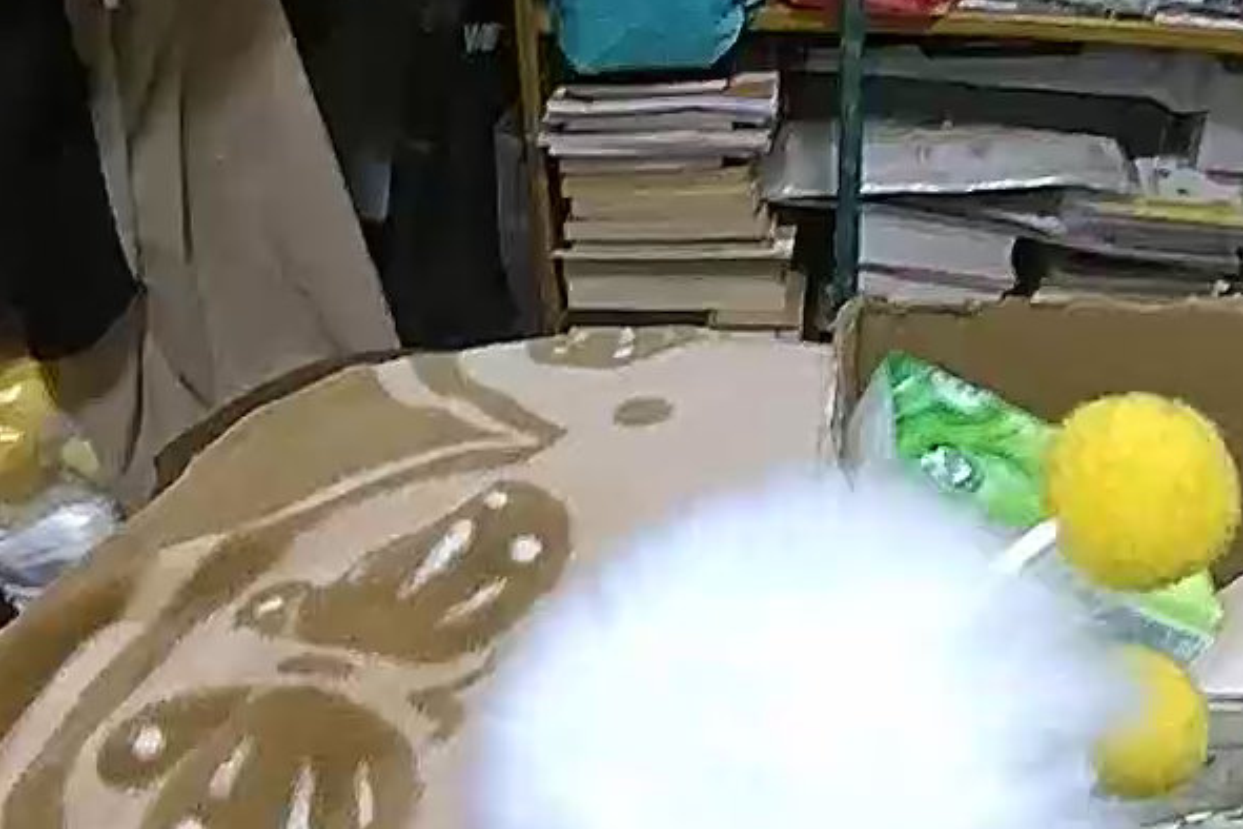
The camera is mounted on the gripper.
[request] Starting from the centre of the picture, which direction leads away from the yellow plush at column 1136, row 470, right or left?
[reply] Left.
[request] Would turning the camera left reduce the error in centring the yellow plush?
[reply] No.
